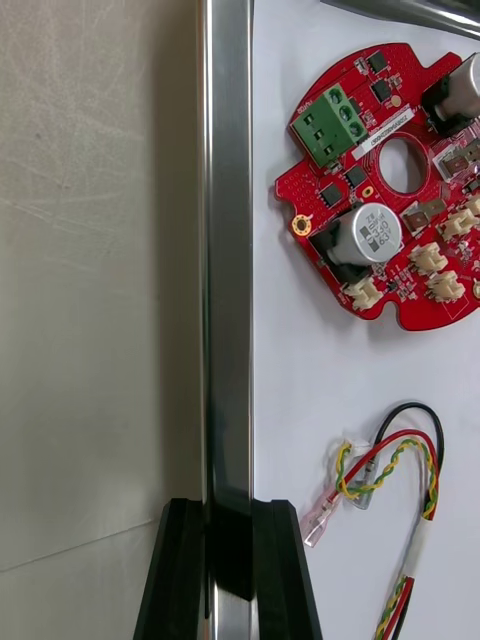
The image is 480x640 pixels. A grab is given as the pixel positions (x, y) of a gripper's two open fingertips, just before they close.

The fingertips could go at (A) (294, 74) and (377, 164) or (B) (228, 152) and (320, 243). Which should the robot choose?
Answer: A

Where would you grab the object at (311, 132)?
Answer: [[294, 77], [364, 175]]

